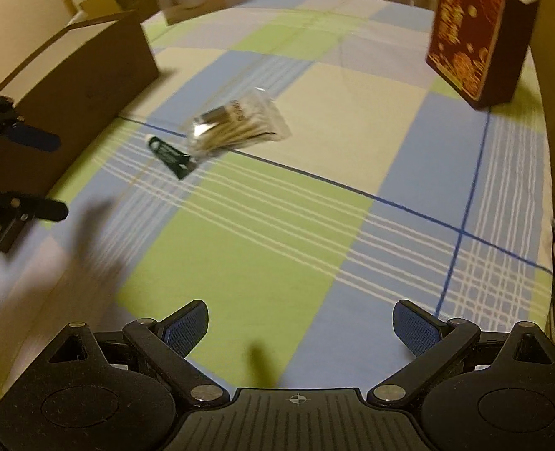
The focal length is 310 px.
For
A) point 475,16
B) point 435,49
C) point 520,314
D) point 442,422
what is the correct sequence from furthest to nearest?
point 435,49
point 475,16
point 520,314
point 442,422

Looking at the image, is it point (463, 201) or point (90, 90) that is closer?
point (463, 201)

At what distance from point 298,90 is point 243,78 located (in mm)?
80

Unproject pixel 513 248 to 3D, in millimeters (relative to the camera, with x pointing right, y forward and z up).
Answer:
(188, 197, -18)

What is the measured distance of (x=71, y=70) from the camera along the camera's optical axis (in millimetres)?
281

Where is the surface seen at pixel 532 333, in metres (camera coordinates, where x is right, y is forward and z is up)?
(0.074, 0.065, -0.032)

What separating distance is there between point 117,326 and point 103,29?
0.346m

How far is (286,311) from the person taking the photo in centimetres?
20.6

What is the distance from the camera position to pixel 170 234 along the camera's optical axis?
255 mm

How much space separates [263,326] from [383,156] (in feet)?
0.581

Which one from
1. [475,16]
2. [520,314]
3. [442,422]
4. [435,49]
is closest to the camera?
[442,422]

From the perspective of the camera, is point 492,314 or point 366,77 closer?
point 492,314

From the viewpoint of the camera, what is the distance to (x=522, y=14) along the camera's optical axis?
0.170m

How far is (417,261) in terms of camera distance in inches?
8.22

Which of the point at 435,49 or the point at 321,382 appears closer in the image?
the point at 321,382

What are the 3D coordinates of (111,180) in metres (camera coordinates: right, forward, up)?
(-0.183, 0.306, 0.050)

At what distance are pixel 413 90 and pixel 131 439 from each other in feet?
1.219

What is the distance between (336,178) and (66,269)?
27.1cm

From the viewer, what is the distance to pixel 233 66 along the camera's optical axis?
38.2 cm

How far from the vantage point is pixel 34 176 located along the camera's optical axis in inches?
11.60

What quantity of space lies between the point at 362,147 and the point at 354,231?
8.9cm

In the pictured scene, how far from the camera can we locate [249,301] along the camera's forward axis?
0.214 m

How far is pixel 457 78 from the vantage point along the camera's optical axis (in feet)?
0.926
